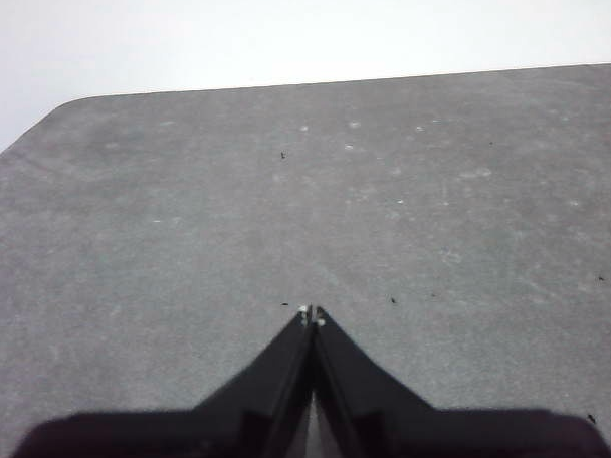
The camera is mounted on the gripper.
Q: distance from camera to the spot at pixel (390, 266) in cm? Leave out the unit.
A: 33.8
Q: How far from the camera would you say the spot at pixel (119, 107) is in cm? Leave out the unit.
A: 68.3
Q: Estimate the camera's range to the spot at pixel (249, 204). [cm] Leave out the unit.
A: 42.6
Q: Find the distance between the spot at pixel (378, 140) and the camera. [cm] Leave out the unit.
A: 53.7
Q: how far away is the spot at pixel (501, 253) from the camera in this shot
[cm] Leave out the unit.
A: 34.4
